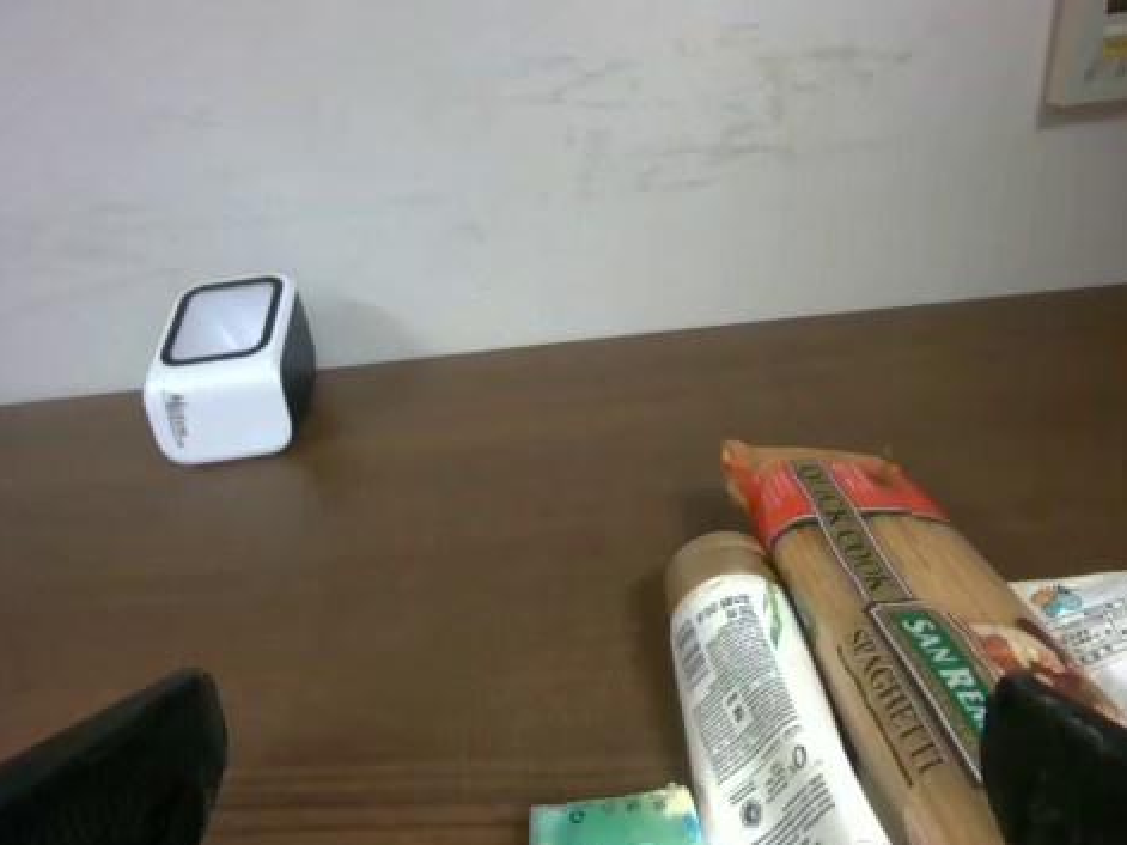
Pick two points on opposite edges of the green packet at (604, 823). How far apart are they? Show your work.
Real size ≈ 5.1 cm
Edge pixels: (532, 823), (697, 823)
Apparent size = 697 - 532 = 165 px
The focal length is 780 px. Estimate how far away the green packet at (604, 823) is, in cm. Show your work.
Depth = focal length × real size / apparent size = 780 × 5.1 / 165 = 24.1 cm
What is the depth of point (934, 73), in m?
0.534
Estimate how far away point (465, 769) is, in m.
0.292
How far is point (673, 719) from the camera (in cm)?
30.2
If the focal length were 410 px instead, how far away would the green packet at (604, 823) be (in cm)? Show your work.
Depth = focal length × real size / apparent size = 410 × 5.1 / 165 = 12.7 cm
